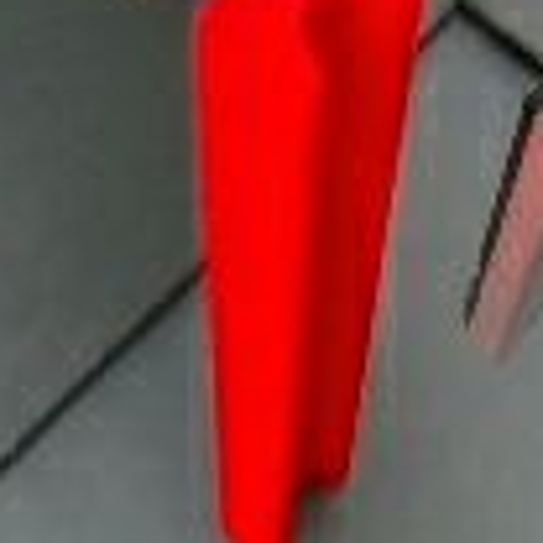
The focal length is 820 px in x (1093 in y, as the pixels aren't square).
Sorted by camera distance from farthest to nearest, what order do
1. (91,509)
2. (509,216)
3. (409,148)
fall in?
(409,148) > (91,509) > (509,216)

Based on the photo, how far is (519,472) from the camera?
0.262 m

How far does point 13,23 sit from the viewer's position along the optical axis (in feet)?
0.810

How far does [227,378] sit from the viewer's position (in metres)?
0.189

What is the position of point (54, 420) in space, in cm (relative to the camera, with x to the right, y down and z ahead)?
(-7.1, 3.6, 26.5)

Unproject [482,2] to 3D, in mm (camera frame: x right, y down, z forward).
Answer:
(89, -85, 347)

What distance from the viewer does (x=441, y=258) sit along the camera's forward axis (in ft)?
0.983

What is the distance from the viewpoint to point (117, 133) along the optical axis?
0.267 meters

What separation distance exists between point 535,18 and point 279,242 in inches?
9.10

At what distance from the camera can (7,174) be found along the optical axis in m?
0.248

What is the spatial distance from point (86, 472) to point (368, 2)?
6.32 inches

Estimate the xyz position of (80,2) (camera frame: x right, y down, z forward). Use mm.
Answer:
(-61, -64, 258)

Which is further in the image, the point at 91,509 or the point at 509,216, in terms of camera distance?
the point at 91,509

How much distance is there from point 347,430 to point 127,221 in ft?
0.296

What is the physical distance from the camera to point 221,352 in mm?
184

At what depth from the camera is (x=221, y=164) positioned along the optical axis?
0.146m

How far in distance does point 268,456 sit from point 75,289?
95 mm

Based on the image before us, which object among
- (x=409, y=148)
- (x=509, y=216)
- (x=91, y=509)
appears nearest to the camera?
(x=509, y=216)

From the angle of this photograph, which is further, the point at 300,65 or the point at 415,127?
the point at 415,127

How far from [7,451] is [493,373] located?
160 millimetres

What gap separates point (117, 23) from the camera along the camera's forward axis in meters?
0.265
